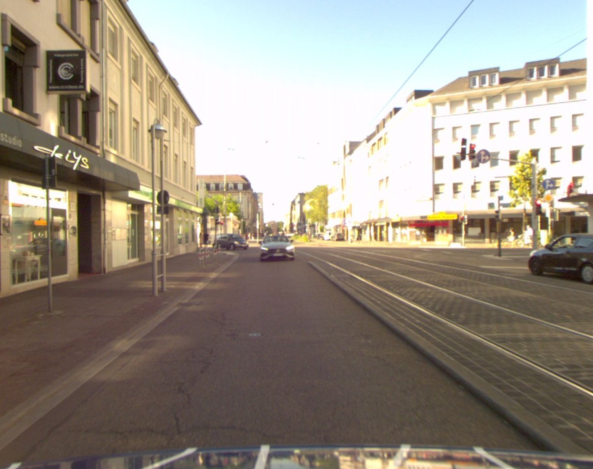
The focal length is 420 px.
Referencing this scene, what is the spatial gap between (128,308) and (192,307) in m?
1.47

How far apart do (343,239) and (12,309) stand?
71.7 metres

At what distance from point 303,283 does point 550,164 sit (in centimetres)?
4023

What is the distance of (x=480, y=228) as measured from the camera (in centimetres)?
5508

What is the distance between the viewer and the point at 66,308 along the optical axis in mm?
8922

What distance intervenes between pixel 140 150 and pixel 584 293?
18.3m

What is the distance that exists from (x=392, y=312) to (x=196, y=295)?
226 inches

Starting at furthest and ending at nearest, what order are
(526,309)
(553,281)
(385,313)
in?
(553,281) → (526,309) → (385,313)

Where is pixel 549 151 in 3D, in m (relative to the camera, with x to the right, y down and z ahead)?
(25.17, -8.28, 44.05)

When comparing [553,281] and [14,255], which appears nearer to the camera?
[14,255]

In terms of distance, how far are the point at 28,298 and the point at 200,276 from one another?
662 cm

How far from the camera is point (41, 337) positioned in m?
6.54

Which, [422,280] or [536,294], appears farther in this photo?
[422,280]

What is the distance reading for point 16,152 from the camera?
25.0 feet

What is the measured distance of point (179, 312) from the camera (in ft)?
30.1

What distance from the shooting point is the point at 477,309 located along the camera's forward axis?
878 centimetres

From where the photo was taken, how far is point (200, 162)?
35689 millimetres

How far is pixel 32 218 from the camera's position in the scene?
11516mm

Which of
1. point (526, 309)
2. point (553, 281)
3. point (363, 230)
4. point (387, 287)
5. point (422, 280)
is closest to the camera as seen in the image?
point (526, 309)

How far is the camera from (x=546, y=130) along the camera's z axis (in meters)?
44.2

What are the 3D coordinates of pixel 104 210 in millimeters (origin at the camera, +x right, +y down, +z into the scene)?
(-7346, -887, 15199)

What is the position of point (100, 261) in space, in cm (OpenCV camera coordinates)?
(-746, 102, 1509)

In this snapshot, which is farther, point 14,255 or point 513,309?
point 14,255
